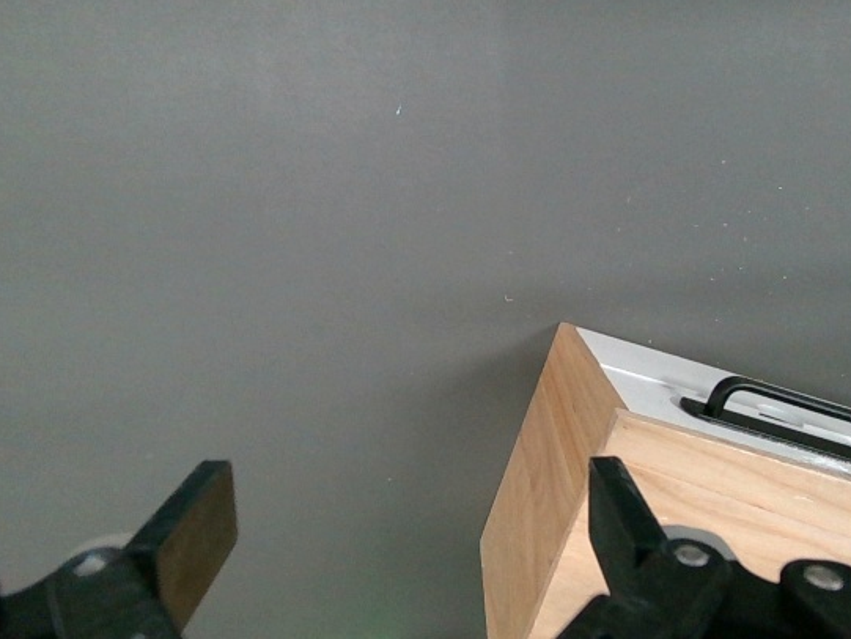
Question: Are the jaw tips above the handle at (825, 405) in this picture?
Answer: No.

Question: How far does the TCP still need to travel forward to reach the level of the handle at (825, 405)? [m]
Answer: Estimated 0.288 metres.

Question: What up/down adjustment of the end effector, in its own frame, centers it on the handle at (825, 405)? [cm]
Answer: The up/down offset of the handle at (825, 405) from the tool axis, in gripper coordinates, is 6.7 centimetres down.

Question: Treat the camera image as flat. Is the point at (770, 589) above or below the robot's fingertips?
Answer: The point at (770, 589) appears below the robot's fingertips in the camera image.

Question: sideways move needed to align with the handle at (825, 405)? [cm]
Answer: For the handle at (825, 405): 29.2 centimetres to the right.

